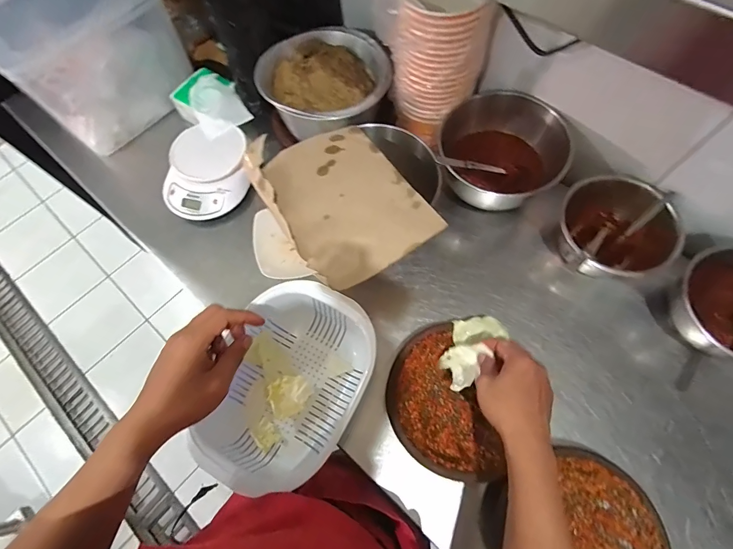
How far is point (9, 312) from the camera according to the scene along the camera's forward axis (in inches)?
59.85

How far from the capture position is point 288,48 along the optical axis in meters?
0.662

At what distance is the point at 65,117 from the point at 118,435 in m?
0.626

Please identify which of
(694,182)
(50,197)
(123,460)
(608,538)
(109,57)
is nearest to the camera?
(123,460)

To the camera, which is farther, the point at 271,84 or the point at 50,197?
the point at 50,197

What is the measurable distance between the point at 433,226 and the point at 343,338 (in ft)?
0.708

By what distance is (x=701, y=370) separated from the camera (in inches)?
20.21

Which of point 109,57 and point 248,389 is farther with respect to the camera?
point 109,57

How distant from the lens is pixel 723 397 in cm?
49.2

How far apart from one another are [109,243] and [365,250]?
1615 mm

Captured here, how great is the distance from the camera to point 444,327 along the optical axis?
20.79 inches

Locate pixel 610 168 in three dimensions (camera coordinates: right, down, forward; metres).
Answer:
(0.407, -0.176, 0.592)

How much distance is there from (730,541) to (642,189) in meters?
0.477

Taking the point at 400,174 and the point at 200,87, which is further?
the point at 200,87

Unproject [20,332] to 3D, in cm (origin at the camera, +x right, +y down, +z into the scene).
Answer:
(-143.9, 24.2, 148.6)

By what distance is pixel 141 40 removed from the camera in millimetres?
649

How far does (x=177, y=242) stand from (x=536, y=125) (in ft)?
2.142

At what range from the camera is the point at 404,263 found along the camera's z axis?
61.6 cm

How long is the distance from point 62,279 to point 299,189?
1.615 metres

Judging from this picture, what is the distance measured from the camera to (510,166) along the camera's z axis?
24.23 inches

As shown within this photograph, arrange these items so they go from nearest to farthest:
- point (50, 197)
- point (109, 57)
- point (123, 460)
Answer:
point (123, 460) < point (109, 57) < point (50, 197)

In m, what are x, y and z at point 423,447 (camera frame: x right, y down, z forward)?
(0.076, 0.228, 0.470)

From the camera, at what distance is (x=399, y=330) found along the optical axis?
59.8 centimetres
